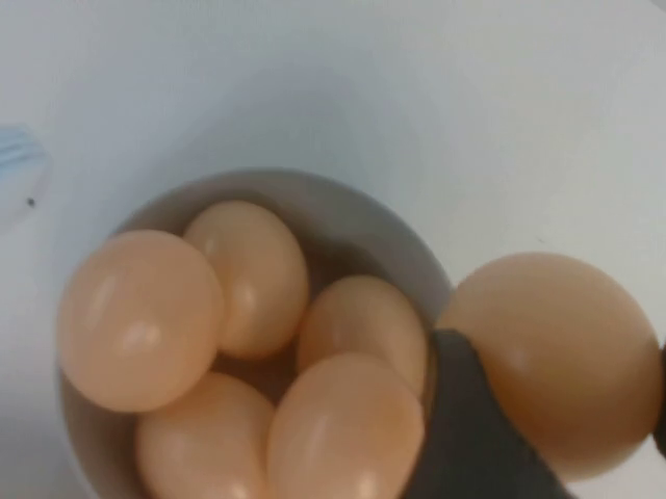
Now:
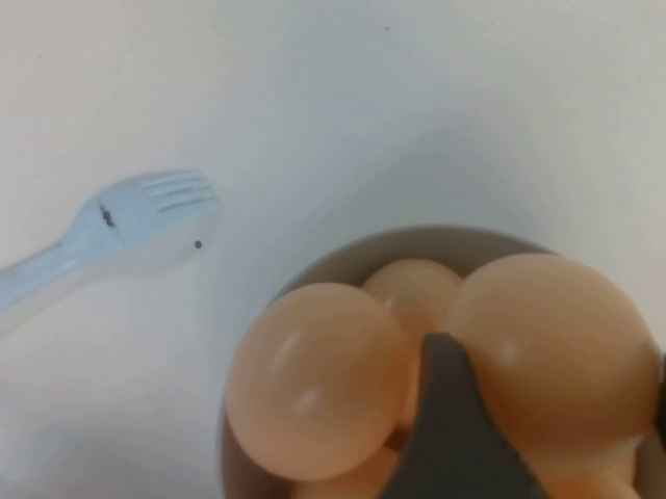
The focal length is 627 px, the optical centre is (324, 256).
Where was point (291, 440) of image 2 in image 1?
[124, 376]
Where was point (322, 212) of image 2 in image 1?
[163, 161]
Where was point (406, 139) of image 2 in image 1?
[242, 85]
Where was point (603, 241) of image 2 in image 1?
[422, 173]
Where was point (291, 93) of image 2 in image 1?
[124, 41]
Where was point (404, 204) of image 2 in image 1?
[243, 149]
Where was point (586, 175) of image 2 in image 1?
[407, 112]
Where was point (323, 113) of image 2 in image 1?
[158, 62]
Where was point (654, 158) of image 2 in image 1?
[466, 94]
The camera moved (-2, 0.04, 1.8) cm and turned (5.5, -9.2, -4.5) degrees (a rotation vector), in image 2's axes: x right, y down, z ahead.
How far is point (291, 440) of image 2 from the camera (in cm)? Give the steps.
Same point in image 1: (124, 376)
Lens distortion: small
Corrected for the turn = (124, 376) rotated by (-5.5, 9.2, 4.5) degrees = (216, 422)
Disparity in x = 216 - 291 = -75 px
Pixels from centre = 216 - 324 = -108 px
Depth = (focal length * move right - pixels from centre * move ahead) / disparity = (627 * (-2) - (-108) * 1.8) / (-75) = (-1254 - (-194.4)) / (-75) = -1059.6 / (-75) = 14.1 cm
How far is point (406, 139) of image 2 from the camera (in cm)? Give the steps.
Same point in image 1: (242, 85)
Lens distortion: small
Corrected for the turn = (242, 85) rotated by (-5.5, 9.2, 4.5) degrees = (355, 147)
Disparity in x = 355 - 406 = -51 px
Pixels from centre = 355 - 324 = 31 px
Depth = (focal length * move right - pixels from centre * move ahead) / disparity = (627 * (-2) - 31 * 1.8) / (-51) = (-1254 - 55.8) / (-51) = -1309.8 / (-51) = 25.7 cm
